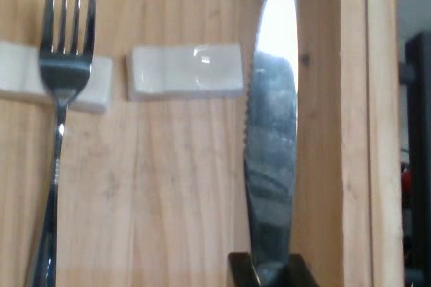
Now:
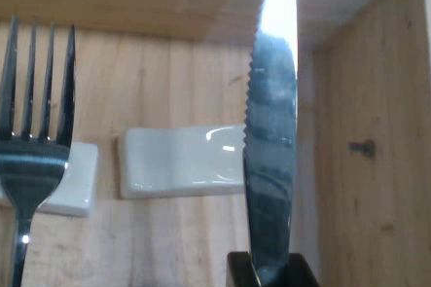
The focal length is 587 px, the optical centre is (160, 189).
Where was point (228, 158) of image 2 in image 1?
[207, 70]
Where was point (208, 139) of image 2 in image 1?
[194, 56]
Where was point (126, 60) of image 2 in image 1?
out of view
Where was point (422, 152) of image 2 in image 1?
[335, 57]
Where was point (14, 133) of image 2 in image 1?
[52, 49]
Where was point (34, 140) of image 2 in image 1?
[67, 55]
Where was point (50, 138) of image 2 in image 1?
[77, 54]
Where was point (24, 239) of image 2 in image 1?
[61, 127]
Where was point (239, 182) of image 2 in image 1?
[215, 87]
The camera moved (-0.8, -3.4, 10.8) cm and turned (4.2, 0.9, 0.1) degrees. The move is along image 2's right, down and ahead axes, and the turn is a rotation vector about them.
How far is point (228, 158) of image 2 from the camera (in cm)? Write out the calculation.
Same point in image 1: (207, 70)
Lens distortion: small
Without the rotation = (207, 70) rotated by (-4.2, -0.9, -0.1) degrees = (197, 114)
Parallax in y = 114 - 158 = -44 px
Pixels from centre = 114 - 189 = -75 px
Depth = (focal length * move down - pixels from centre * move ahead) / parallax = (587 * (-3.4) - (-75) * 10.8) / (-44) = (-1995.8 - (-810)) / (-44) = -1185.8 / (-44) = 26.9 cm
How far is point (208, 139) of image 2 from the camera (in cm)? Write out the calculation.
Same point in image 1: (194, 56)
Lens distortion: small
Without the rotation = (194, 56) rotated by (-4.2, -0.9, -0.1) degrees = (184, 101)
Parallax in y = 101 - 139 = -38 px
Pixels from centre = 101 - 189 = -88 px
Depth = (focal length * move down - pixels from centre * move ahead) / parallax = (587 * (-3.4) - (-88) * 10.8) / (-38) = (-1995.8 - (-950.4)) / (-38) = -1045.4 / (-38) = 27.5 cm
